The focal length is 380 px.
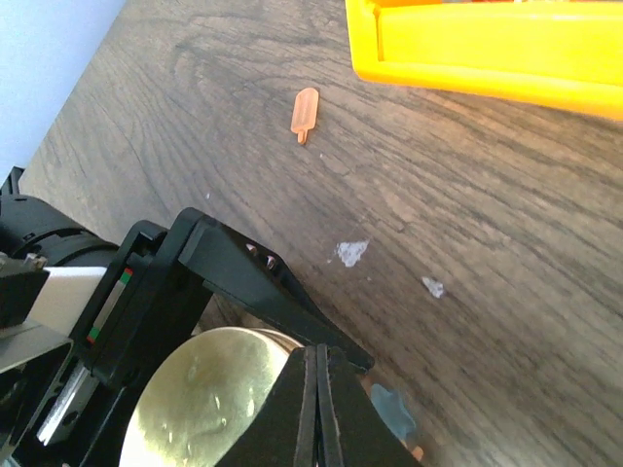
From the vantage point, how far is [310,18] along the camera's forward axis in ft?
0.813

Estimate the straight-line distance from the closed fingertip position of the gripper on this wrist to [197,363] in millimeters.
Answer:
46

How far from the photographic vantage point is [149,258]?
14.3 cm

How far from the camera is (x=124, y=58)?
424 millimetres

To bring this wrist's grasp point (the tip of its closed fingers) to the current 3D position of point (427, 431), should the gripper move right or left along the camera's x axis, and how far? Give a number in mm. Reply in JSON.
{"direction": "right", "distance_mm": 42}

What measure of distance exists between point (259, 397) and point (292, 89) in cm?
19.0

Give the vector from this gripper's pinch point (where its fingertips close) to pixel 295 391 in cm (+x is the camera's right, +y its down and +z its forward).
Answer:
(-0.4, -0.5, -2.6)

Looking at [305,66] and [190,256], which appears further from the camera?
[305,66]

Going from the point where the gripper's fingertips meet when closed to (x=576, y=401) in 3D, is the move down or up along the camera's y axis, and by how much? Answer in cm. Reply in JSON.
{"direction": "down", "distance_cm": 1.7}

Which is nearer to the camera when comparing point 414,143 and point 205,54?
point 414,143

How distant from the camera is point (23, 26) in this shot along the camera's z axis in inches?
19.00

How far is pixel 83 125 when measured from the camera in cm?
44.1

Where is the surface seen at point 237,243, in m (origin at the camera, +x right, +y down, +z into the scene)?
(-0.026, 0.004, 0.138)

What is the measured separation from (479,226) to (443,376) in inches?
2.31

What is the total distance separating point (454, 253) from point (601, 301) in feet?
0.160

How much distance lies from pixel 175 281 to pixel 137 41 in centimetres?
38.2

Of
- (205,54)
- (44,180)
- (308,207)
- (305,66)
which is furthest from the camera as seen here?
(44,180)

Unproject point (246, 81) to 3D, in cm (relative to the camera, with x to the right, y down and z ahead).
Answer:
(-4.5, -10.8, 26.9)

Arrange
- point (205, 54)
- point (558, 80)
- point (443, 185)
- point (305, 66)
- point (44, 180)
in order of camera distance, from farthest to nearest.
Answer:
point (44, 180) > point (205, 54) > point (305, 66) > point (443, 185) > point (558, 80)

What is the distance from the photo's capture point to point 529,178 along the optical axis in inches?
5.59

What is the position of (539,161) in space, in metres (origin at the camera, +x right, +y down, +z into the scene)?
(0.086, -0.027, 0.141)

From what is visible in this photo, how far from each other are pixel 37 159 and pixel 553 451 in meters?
0.615

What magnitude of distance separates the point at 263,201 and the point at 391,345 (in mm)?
112

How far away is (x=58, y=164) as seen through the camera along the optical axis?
45.2cm

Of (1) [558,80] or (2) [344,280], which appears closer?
(1) [558,80]

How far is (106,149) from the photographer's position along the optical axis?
382 mm

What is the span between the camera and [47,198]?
442 mm
